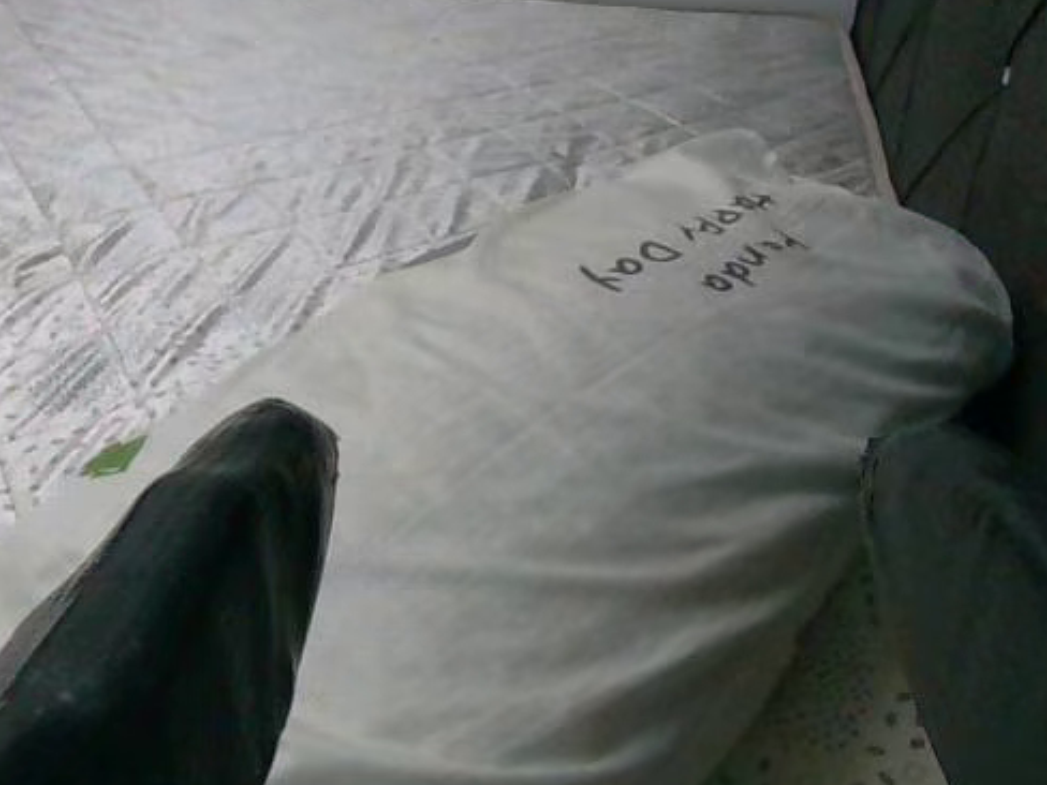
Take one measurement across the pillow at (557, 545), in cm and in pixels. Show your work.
Physical size ≈ 28.1 cm
Opposite edges: (329, 313), (740, 730)
Apparent size = sqrt((740 - 329)^2 + (730 - 313)^2) = 585 px
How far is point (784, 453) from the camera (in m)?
0.391
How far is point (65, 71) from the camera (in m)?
1.036
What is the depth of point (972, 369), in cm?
48.8
